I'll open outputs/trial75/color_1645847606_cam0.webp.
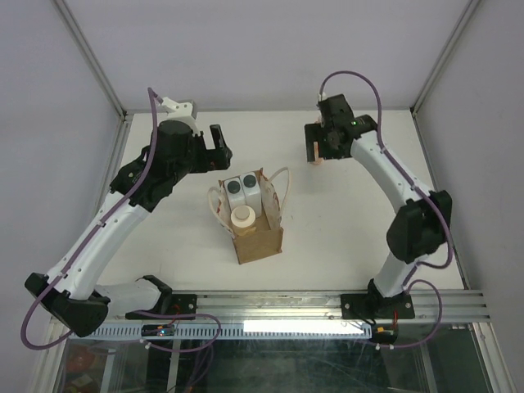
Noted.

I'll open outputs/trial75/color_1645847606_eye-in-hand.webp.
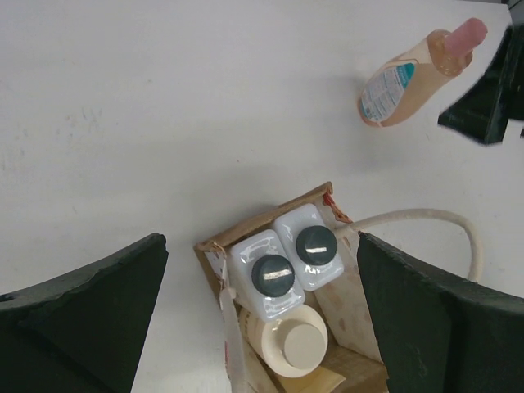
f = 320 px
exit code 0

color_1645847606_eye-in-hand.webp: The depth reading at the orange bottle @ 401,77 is 432mm.
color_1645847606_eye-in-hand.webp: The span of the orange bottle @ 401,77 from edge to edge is 63mm.
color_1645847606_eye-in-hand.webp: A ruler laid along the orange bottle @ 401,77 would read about 198mm.
